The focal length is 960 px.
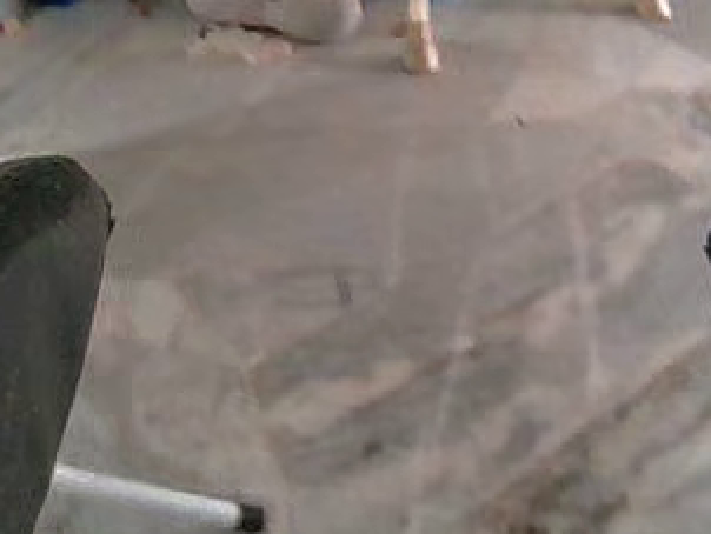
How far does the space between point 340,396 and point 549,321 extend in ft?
0.955

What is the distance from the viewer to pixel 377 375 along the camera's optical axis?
1.168 m

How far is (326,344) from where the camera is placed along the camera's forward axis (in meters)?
1.204

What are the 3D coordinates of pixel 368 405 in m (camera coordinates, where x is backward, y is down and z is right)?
(-1.134, 0.159, 0.013)

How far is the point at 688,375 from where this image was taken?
1174 mm

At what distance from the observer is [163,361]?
1.184 m

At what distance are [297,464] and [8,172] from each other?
1007 mm

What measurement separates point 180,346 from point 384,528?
0.350 meters

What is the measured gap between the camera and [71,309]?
3.57 inches

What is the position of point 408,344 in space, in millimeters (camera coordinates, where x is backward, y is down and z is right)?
(-1204, 94, 64)

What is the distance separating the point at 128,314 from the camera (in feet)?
4.080

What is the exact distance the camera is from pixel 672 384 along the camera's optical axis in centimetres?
116.1

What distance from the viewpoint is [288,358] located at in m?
1.187

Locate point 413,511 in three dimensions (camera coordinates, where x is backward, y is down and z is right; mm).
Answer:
(-1031, 252, 58)

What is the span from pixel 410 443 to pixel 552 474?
0.154 m

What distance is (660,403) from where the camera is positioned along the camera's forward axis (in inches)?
44.85

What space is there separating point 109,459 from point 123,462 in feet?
0.055
